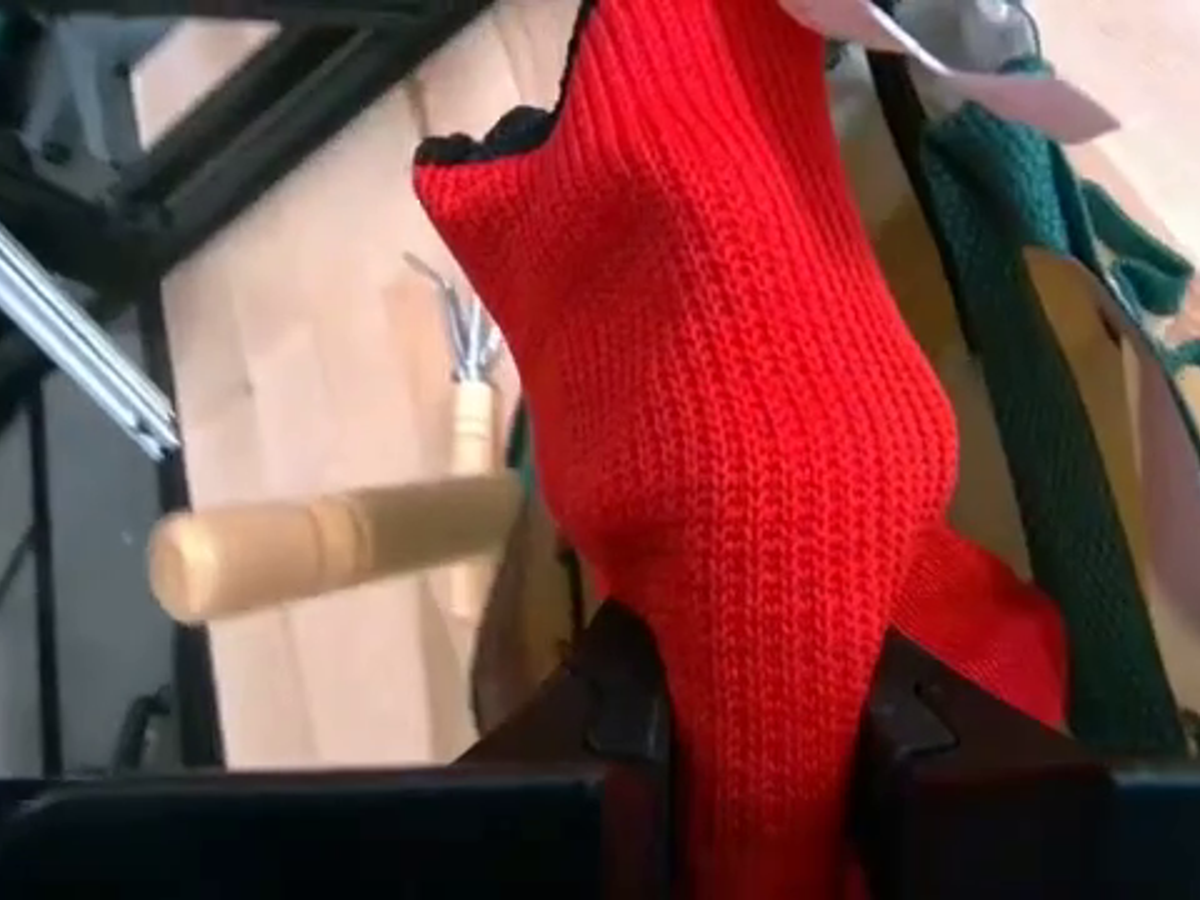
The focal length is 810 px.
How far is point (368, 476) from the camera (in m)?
0.35
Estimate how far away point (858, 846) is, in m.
0.07
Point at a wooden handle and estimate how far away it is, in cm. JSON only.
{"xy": [243, 558], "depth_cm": 11.6}
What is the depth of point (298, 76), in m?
0.42
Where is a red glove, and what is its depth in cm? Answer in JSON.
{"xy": [648, 223], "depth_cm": 7.8}
